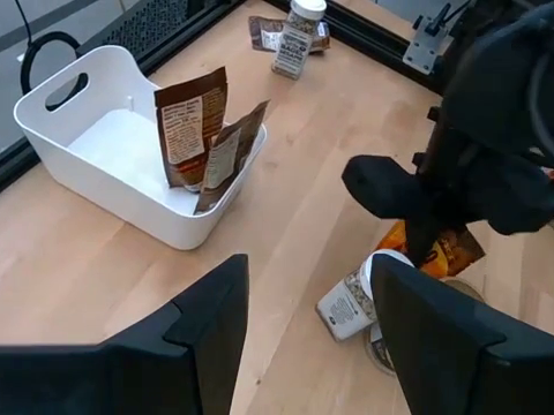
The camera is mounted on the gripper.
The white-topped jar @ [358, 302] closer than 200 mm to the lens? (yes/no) no
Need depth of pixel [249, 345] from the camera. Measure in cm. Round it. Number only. 33
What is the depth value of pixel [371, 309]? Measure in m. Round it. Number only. 0.29
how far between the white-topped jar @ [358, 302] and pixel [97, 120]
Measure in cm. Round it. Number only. 34
